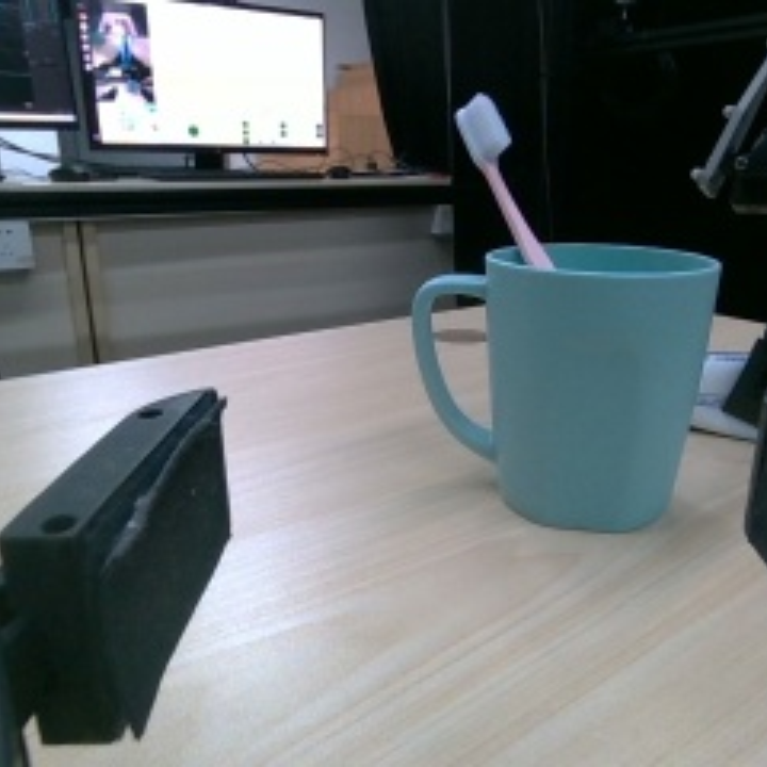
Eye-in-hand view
Set the gripper width for the mug: how wide is it? A rough figure will do.
=> 108 millimetres
From this vantage point, how far off is the toothbrush? A rough figure will do.
=> 294 millimetres
Estimate the camera's range to the mug. A rough figure will do.
=> 242 millimetres
